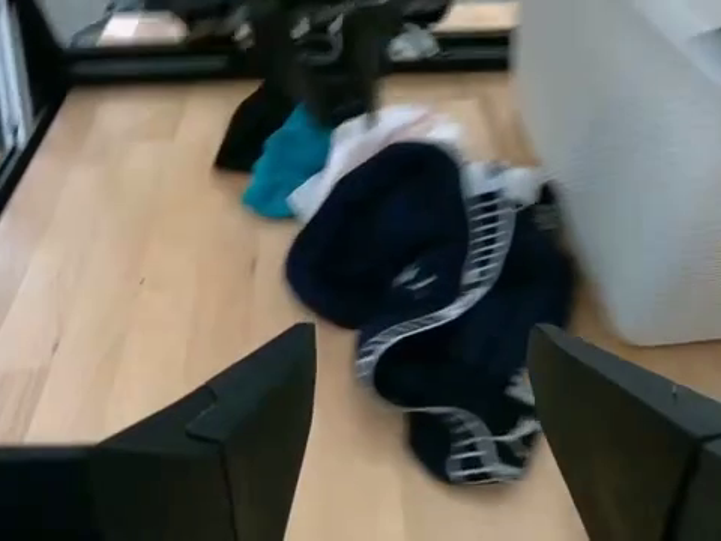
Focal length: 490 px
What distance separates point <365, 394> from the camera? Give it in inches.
~13.5 inches
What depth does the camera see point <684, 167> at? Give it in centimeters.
~23.4 centimeters
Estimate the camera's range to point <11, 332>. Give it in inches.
~15.0 inches
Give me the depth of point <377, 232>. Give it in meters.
~0.361 meters
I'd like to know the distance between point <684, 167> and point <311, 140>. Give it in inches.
~12.3 inches
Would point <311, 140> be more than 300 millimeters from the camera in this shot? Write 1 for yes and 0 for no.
1
